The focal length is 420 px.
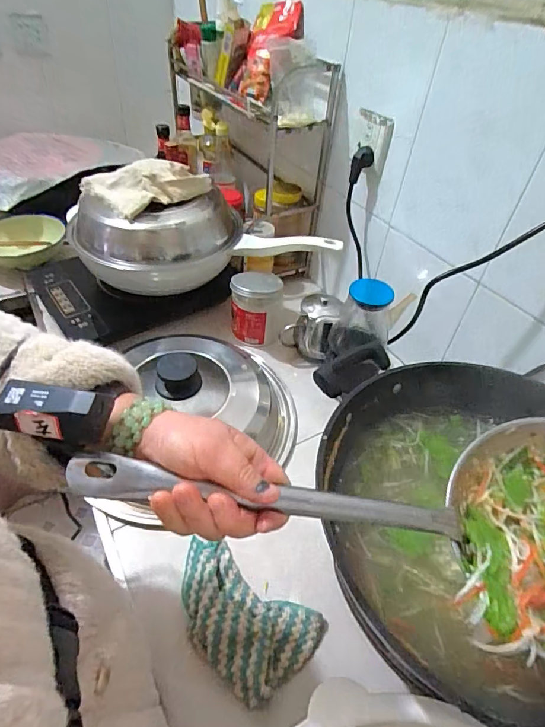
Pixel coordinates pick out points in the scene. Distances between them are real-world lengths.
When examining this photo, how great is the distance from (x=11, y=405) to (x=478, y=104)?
66.1 centimetres

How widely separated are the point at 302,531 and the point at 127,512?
0.788ft

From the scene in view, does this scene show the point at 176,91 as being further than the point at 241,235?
Yes

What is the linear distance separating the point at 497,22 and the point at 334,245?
373 millimetres

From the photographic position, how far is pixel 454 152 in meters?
0.636

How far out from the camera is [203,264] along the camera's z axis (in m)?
0.766

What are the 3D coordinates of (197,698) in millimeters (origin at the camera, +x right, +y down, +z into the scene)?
(-81, 359, 455)

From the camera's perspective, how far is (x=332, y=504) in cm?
30.0

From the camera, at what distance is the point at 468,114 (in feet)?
1.955

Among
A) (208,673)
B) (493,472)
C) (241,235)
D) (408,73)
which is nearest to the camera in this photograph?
(493,472)

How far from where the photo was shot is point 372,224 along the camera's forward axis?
80.2 cm

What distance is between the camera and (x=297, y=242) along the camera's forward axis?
0.799m

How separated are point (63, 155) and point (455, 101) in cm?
99.8

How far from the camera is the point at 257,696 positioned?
1.424 feet

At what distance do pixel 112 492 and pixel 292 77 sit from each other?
0.757 metres

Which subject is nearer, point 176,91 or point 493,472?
point 493,472

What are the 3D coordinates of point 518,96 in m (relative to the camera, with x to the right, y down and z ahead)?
(0.305, -0.332, 0.525)

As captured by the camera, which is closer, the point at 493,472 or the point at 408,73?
the point at 493,472

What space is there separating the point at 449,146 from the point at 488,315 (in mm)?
263

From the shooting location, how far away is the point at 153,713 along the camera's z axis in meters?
0.351

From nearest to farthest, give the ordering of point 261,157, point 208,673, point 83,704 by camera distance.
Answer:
1. point 83,704
2. point 208,673
3. point 261,157

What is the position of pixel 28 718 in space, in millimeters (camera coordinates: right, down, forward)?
(-100, 146, 174)

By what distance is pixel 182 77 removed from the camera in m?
1.040
